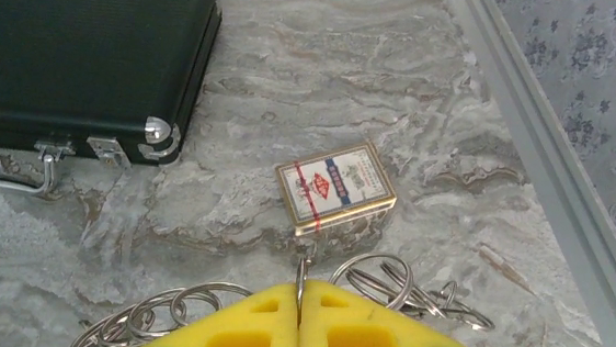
Which of the small card-box charm @ (335, 187) or the metal wall rail @ (534, 131) would a right-to-left scan of the image pass over second?
Options: the small card-box charm | the metal wall rail
the small card-box charm
In Hebrew reading order, which of the small card-box charm @ (335, 187) or the metal wall rail @ (534, 131) would be read first?
Options: the small card-box charm | the metal wall rail
the metal wall rail
